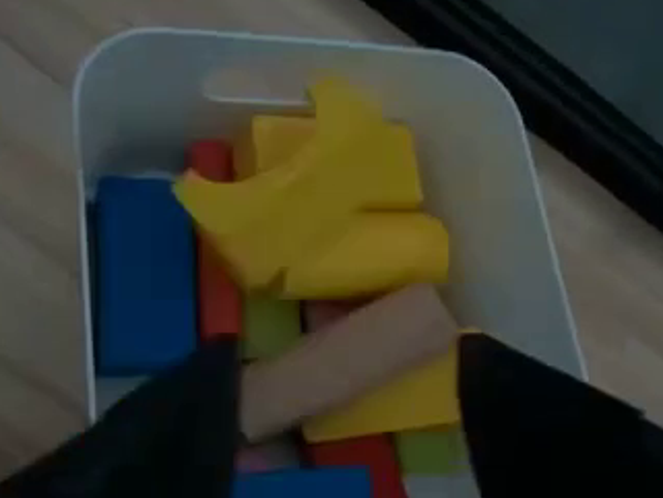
distance camera to the surface at (343, 412): 22 centimetres.
d(the surface at (310, 116), the yellow arch block near (314, 191)): 3 centimetres.
distance camera to the surface at (133, 420): 7 centimetres.
